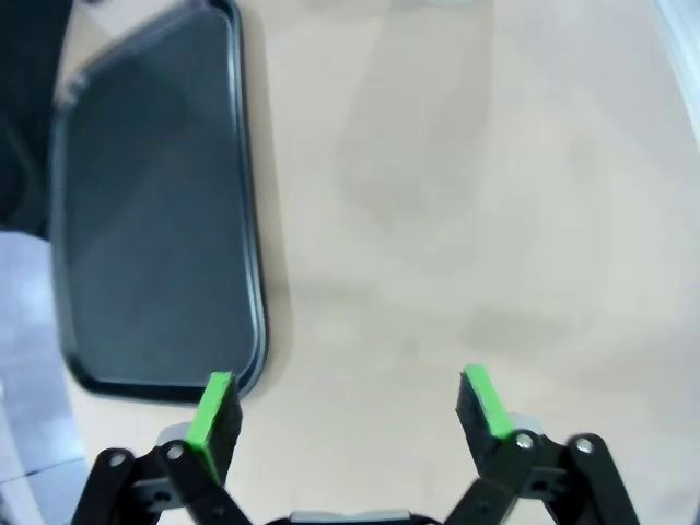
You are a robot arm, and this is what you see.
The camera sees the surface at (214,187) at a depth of 11 inches.
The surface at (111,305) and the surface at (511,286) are 13 inches apart.
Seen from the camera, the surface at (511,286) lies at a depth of 9 inches.
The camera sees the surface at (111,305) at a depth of 12 inches.
